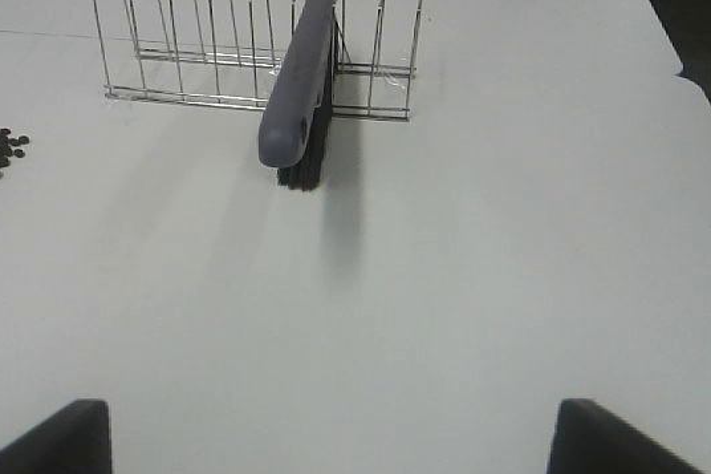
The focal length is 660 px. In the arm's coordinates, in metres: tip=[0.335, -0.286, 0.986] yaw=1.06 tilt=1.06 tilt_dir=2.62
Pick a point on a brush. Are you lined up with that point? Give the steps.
Brush: at (301, 89)
Spot straight below the gripper: below the image
Error right in the image ≈ -0.011 m
Error up in the image ≈ 0.316 m
Image right, in the arm's axes = (cos(yaw), sin(yaw)) = (cos(1.06), sin(1.06)) = (0.489, 0.872)
Image up, in the arm's axes = (-sin(yaw), cos(yaw)) = (-0.872, 0.489)
Move = error right · image right + error up · image up = -0.011 · (0.489, 0.872) + 0.316 · (-0.872, 0.489) = (-0.281, 0.145) m
Goal = tip + move = (0.335, -0.286) + (-0.281, 0.145) = (0.054, -0.141) m
Length of the move = √((-0.281)² + 0.145²) = 0.316 m
Lined up (within 0.02 m)? 0.316 ≥ 0.02, so no
